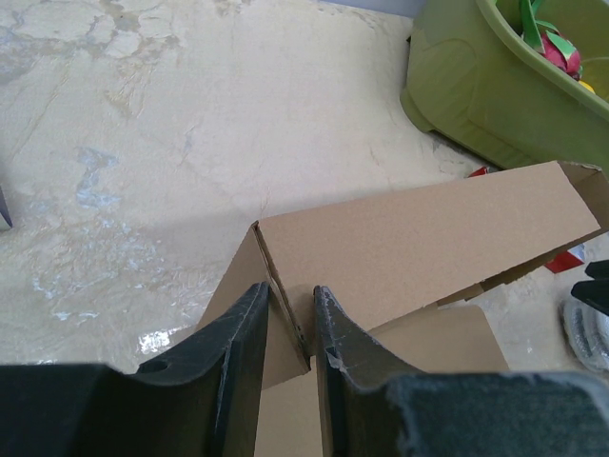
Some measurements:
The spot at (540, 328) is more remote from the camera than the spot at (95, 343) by 20.7 centimeters.
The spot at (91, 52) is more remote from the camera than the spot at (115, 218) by 4.6 centimeters.
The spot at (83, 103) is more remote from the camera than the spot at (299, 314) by 18.3 centimeters.
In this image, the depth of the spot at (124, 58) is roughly 36.3 centimeters.
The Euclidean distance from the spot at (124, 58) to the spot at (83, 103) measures 6.9 centimeters.
